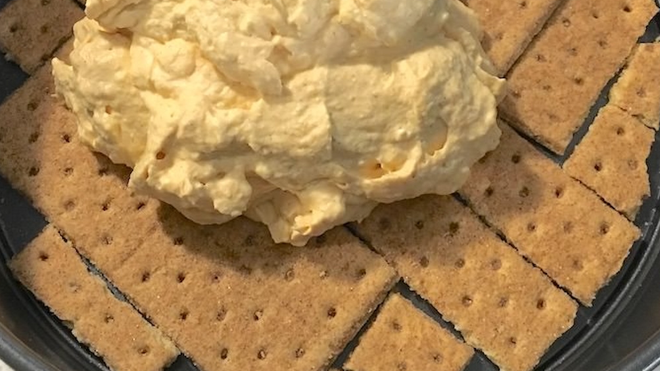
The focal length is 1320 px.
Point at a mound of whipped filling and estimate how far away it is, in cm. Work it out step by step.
Position in the image: (291, 54)
Endpoints: (71, 106), (467, 11)
Span in pixels = sqrt((467 - 71)^2 + (106 - 11)^2) = 407 px
Real span ≈ 11.8 cm
Distance from the camera = focal length * real span / span in pixels = 1320 * 11.8 / 407 = 38.3 cm
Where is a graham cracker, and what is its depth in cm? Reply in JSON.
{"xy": [192, 261], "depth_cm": 39.9}
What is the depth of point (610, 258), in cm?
40.0
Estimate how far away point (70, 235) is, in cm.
40.2
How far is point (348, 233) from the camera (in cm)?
40.3
